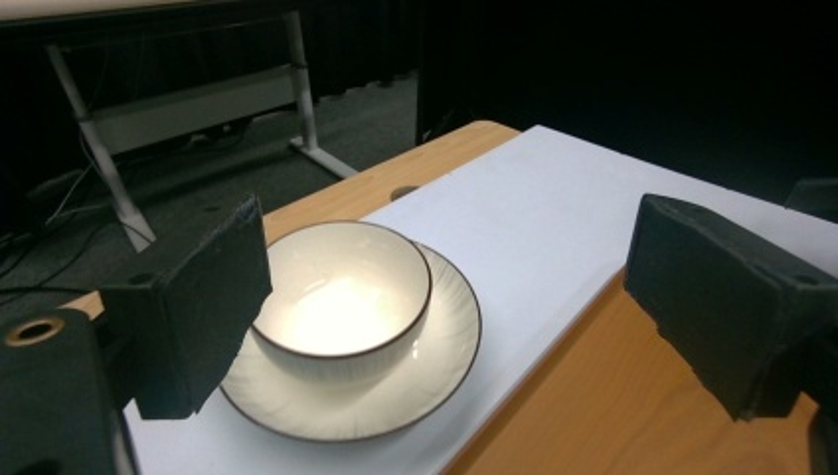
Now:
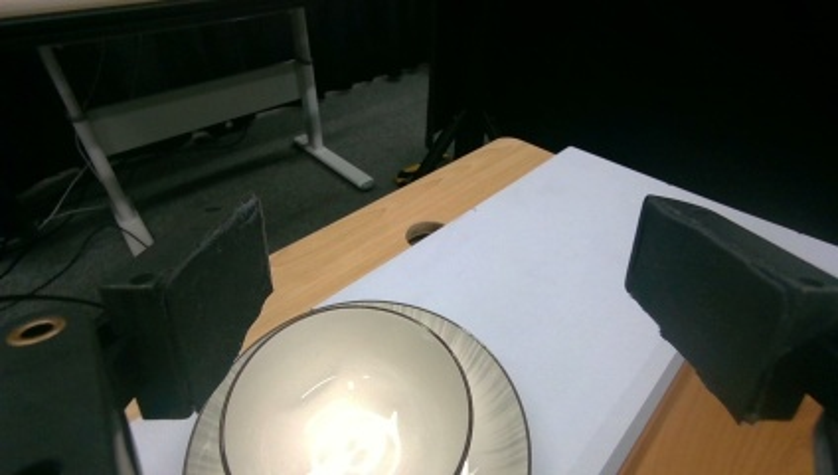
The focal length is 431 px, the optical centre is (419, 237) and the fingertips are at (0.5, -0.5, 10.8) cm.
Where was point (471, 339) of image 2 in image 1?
[441, 258]
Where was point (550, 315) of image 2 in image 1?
[510, 249]
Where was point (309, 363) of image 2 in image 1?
[306, 264]
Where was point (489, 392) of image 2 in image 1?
[454, 295]
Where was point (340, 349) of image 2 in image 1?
[331, 255]
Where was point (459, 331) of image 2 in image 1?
[432, 252]
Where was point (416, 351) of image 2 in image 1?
[392, 253]
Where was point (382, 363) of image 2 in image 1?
[366, 262]
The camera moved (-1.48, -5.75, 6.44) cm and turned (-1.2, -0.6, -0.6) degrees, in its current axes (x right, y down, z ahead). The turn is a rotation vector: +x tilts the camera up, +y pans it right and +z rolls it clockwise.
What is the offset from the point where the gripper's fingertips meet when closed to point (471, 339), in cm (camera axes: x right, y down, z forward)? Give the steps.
Same point in image 1: (441, 258)
Lens distortion: small
Without the rotation = (441, 258) rotated by (1.2, 0.6, 0.6) degrees = (445, 249)
Parallax in y = 249 - 339 = -90 px
Pixels from centre = 249 - 237 = 12 px
Depth = (focal length × move down - pixels from centre × move ahead) / parallax = (431 × (-5.75) - 12 × 6.44) / (-90) = (-2478.25 - 77.28) / (-90) = -2555.53 / (-90) = 28.4 cm
Right of the camera = (x - centre x) × depth / focal length = (471 - 419) × 28.4 / 431 = 3.4 cm
Down from the camera = (y - centre y) × depth / focal length = (339 - 237) × 28.4 / 431 = 6.7 cm
From the fingertips = (right, down, depth) - fingertips = (3.4, 6.7, 28.4) - (0.5, -0.5, 10.8) = (2.9, 7.2, 17.6) cm
Between the fingers? no
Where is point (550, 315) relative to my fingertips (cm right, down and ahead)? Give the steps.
Same point in image 1: (510, 249)
Lens distortion: small
Without the rotation = (510, 249) rotated by (1.2, 0.6, 0.6) degrees = (515, 241)
Parallax in y = 241 - 315 = -74 px
Pixels from centre = 241 - 237 = 4 px
Depth = (focal length × move down - pixels from centre × move ahead) / parallax = (431 × (-5.75) - 4 × 6.44) / (-74) = (-2478.25 - 25.76) / (-74) = -2504.01 / (-74) = 33.8 cm
Right of the camera = (x - centre x) × depth / focal length = (550 - 419) × 33.8 / 431 = 10.3 cm
Down from the camera = (y - centre y) × depth / focal length = (315 - 237) × 33.8 / 431 = 6.1 cm
From the fingertips = (right, down, depth) - fingertips = (10.3, 6.1, 33.8) - (0.5, -0.5, 10.8) = (9.8, 6.6, 23.0) cm
Between the fingers? no
